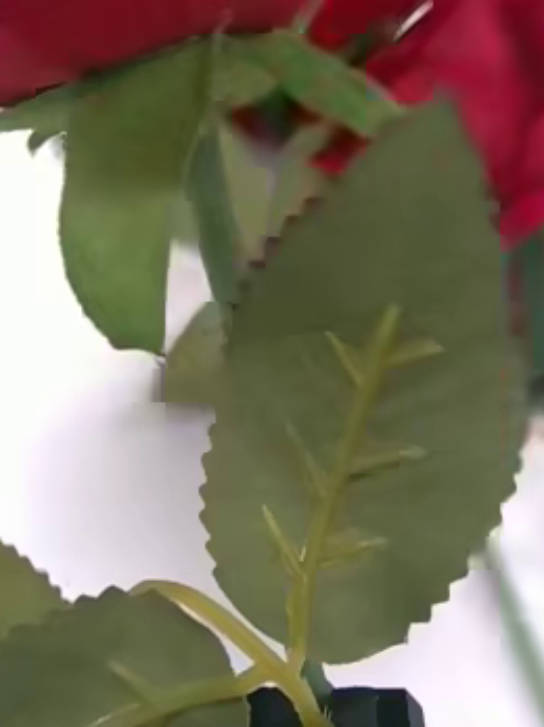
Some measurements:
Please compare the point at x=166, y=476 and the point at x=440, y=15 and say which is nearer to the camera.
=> the point at x=440, y=15
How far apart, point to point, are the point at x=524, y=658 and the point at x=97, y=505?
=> 139 mm
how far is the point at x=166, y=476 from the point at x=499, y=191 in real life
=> 127 mm
